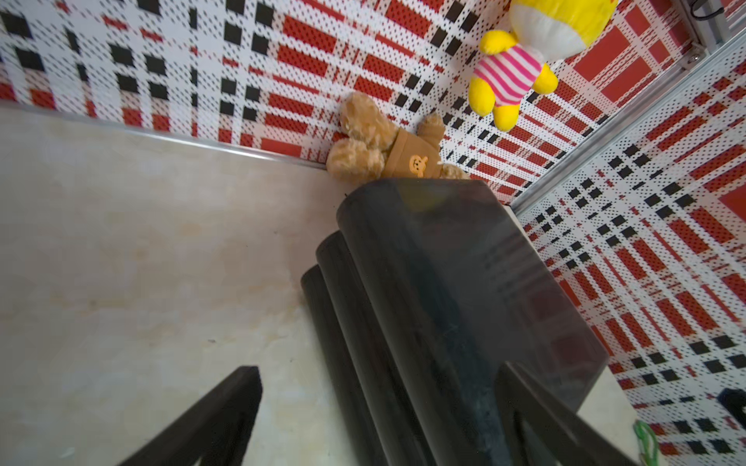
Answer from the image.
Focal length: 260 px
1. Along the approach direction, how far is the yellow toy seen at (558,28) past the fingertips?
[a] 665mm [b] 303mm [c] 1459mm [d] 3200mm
b
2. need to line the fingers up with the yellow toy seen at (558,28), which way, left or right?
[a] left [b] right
b
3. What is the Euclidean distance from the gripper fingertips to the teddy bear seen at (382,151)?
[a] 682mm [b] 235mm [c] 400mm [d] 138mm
c
